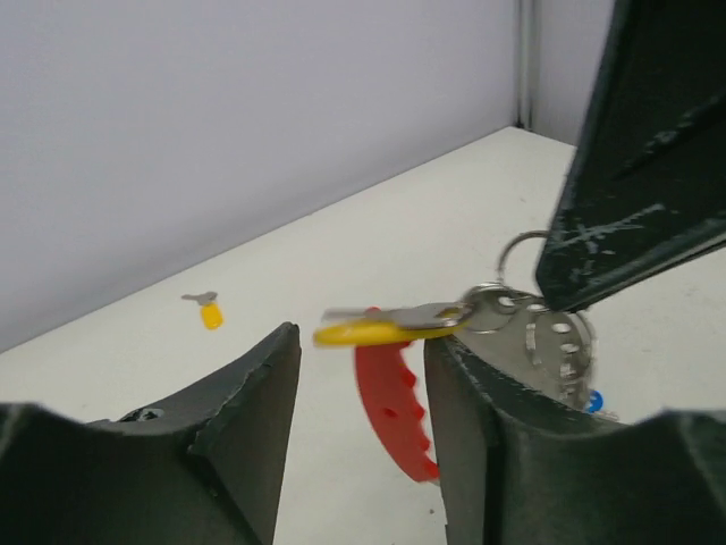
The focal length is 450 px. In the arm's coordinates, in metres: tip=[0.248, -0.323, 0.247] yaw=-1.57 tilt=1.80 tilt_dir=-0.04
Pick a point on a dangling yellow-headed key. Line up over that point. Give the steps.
Dangling yellow-headed key: pixel (210, 311)
Spot straight below the gripper: below the picture
Error right in the picture ≈ -0.237 m
Error up in the picture ≈ 0.301 m
Picture right, in the arm's axes = (cos(yaw), sin(yaw)) = (cos(-1.57), sin(-1.57)) = (0.001, -1.000)
Picture up, in the arm's axes = (-sin(yaw), cos(yaw)) = (1.000, 0.001)
Move = error right × picture right + error up × picture up = -0.237 × (0.001, -1.000) + 0.301 × (1.000, 0.001) = (0.301, 0.237) m
New position = tip + move = (0.248, -0.323) + (0.301, 0.237) = (0.549, -0.086) m
Length of the move = √(0.301² + 0.237²) = 0.383 m
Already lined up (within 0.02 m)? 0.383 ≥ 0.02, so no
